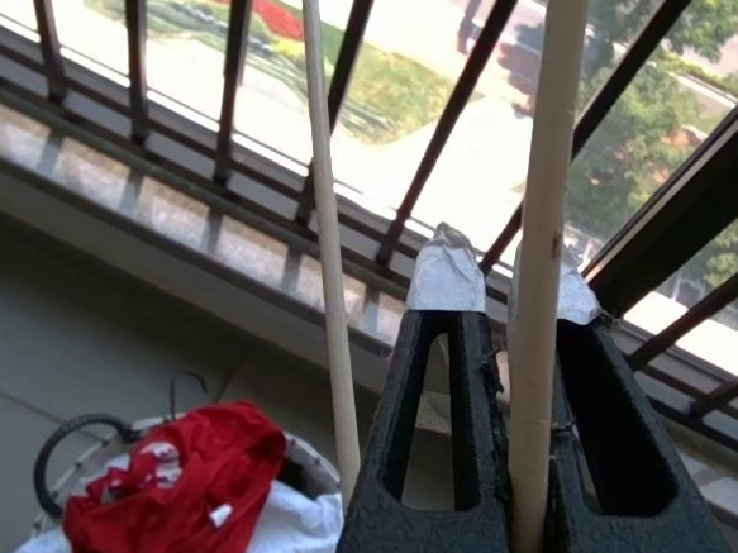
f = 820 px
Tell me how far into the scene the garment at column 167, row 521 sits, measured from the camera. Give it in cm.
Approximately 85.7 cm

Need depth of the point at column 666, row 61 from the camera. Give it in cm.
Approximately 74.7 cm

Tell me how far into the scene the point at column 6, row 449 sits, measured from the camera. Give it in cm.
Approximately 126.1 cm

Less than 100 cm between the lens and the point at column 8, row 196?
No

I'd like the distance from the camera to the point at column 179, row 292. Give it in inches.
Approximately 51.4 in

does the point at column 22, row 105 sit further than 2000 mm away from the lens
No

